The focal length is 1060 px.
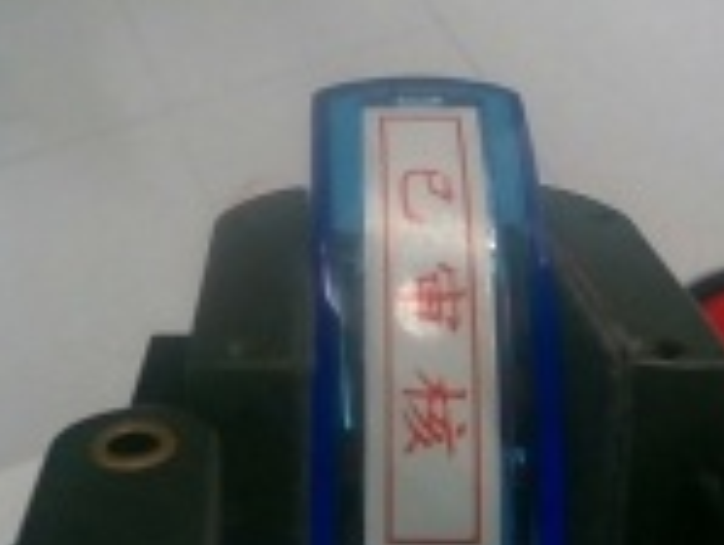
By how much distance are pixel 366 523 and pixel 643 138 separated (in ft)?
0.81

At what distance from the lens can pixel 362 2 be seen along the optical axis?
0.35 metres

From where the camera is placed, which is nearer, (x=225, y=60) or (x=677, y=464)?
(x=677, y=464)

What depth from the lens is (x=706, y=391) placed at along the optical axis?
7.5 cm

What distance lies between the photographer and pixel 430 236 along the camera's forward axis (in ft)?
0.30

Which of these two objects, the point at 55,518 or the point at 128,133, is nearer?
the point at 55,518

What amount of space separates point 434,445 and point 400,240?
0.02 meters

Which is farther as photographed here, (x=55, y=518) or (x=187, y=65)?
(x=187, y=65)

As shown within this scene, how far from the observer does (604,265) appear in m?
0.09

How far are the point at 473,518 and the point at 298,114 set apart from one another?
0.24 m

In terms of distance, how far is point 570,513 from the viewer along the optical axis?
8.5cm

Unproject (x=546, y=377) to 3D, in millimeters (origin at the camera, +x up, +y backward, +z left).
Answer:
(-8, -88, -15)

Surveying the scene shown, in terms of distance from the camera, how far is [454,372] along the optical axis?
0.09m

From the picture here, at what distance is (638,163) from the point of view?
304 millimetres

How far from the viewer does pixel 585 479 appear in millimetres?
82

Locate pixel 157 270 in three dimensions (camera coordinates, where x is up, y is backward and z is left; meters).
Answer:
(0.001, -0.288, 0.056)

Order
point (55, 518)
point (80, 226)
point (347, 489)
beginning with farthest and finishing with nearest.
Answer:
point (80, 226) > point (347, 489) > point (55, 518)

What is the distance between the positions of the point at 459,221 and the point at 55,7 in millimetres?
295

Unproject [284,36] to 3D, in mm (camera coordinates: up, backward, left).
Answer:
(77, -338, 25)

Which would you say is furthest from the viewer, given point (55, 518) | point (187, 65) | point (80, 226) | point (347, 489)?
point (187, 65)

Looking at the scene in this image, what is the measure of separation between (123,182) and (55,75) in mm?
53

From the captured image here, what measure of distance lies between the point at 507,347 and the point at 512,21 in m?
0.27

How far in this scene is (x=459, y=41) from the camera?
33.4 centimetres
